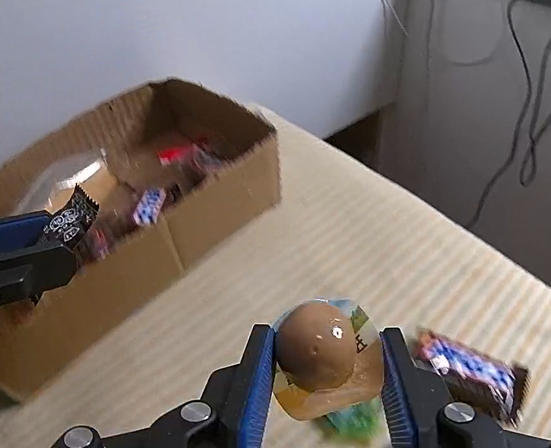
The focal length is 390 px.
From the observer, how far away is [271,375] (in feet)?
0.369

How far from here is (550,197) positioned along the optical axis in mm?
475

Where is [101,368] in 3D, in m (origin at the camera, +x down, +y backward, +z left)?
(0.089, -0.220, 0.112)

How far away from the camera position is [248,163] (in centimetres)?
25.3

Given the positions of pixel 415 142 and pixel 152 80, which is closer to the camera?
pixel 152 80

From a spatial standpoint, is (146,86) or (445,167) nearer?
(146,86)

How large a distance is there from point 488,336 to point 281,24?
0.390m

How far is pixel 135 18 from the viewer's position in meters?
0.309

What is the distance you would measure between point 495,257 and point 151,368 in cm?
24.6

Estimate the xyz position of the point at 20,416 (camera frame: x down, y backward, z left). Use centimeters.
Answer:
(12.1, -19.5, 17.1)

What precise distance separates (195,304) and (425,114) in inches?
20.70

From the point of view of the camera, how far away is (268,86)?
0.465 meters

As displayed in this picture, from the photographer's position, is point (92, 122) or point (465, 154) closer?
point (92, 122)

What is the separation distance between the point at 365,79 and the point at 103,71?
402 millimetres

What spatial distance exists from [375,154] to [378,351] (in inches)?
26.95

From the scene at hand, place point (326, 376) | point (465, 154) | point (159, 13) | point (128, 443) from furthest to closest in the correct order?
point (465, 154)
point (159, 13)
point (326, 376)
point (128, 443)

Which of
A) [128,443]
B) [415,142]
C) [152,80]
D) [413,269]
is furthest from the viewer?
[415,142]

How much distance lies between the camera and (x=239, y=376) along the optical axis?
0.093m

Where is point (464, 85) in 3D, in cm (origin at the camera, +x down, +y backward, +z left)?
(-21.5, -52.2, -28.1)

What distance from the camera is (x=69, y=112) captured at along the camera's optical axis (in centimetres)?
31.6

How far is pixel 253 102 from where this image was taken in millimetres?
463

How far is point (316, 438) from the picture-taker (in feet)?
0.609

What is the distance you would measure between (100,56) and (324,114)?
34.4cm
